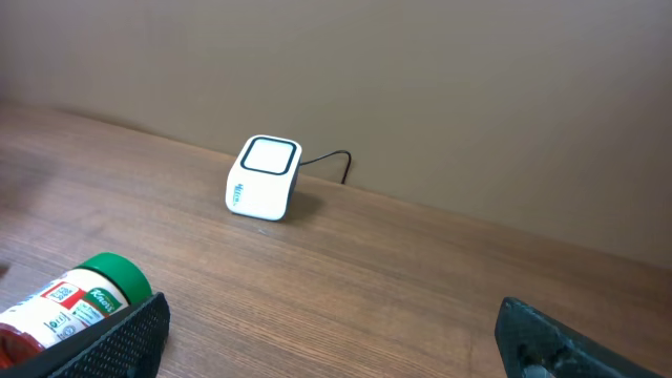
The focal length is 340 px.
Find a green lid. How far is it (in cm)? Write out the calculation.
Pixel: (108, 264)
Opposite edges: (112, 283), (128, 260)
Size in pixels = √((128 - 112)² + (283 - 260)²) = 28 px
True size ≈ 2.1 cm
Distance from the camera = focal length × true size / size in pixels = 340 × 2.1 / 28 = 25.5 cm
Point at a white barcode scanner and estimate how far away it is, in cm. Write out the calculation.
Pixel: (265, 169)
Opposite edges: (230, 170), (294, 183)
Size in pixels = √((294 - 230)² + (183 - 170)²) = 65 px
True size ≈ 9.4 cm
Distance from the camera = focal length × true size / size in pixels = 340 × 9.4 / 65 = 49.2 cm
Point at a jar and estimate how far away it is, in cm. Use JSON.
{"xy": [103, 287], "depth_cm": 25.6}
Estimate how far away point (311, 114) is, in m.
0.627
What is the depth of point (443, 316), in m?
0.376
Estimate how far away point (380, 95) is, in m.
0.579
